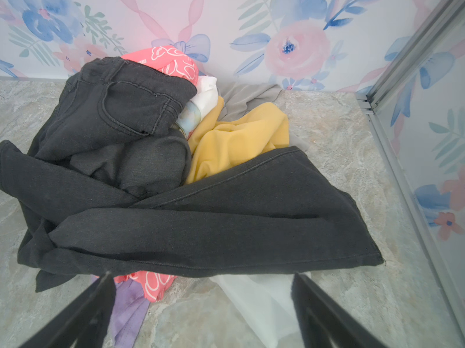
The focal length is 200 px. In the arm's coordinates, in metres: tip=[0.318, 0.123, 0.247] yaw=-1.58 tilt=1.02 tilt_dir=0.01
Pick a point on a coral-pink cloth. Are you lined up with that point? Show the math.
Coral-pink cloth: pixel (163, 58)
Where the gripper would land, going straight down: (204, 295)
Gap right in the picture ≈ -0.067 m
Gap up in the picture ≈ 0.320 m
Picture right, in the arm's axes = (cos(yaw), sin(yaw)) = (cos(-1.58), sin(-1.58)) = (-0.009, -1.000)
Picture up, in the arm's axes = (-sin(yaw), cos(yaw)) = (1.000, -0.009)
Move = gap right * picture right + gap up * picture up = -0.067 * (-0.009, -1.000) + 0.320 * (1.000, -0.009) = (0.321, 0.064) m
Goal = tip + move = (0.318, 0.123) + (0.321, 0.064) = (0.639, 0.187) m
Length of the move = sqrt(0.321^2 + 0.064^2) = 0.327 m
Lined up (within 0.02 m)? 0.327 >= 0.02, so no
